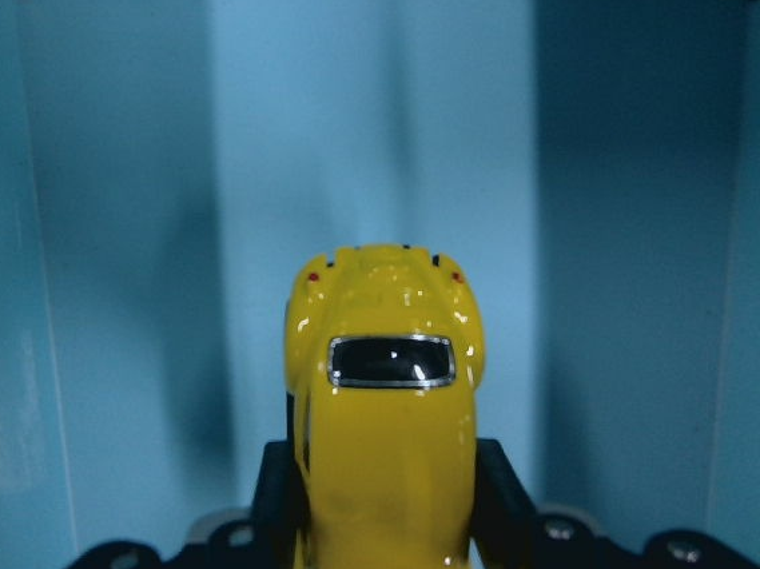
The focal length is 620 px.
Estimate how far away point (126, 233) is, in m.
0.20
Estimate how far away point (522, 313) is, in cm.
19.7
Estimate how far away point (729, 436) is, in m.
0.20
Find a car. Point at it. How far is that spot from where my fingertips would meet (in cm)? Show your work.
Where the fingertips would meet: at (382, 480), depth ≈ 16.0 cm
Car: at (384, 333), depth ≈ 13.4 cm
Forward = object depth - fingertip depth = 13.4 - 16.0 = -2.6 cm
Right of the fingertips ≈ -0.1 cm
Down from the fingertips ≈ -4.2 cm
Straight-line distance = √(forward² + right² + down²) = √((-2.6)² + (-0.1)² + (-4.2)²) = 4.9 cm
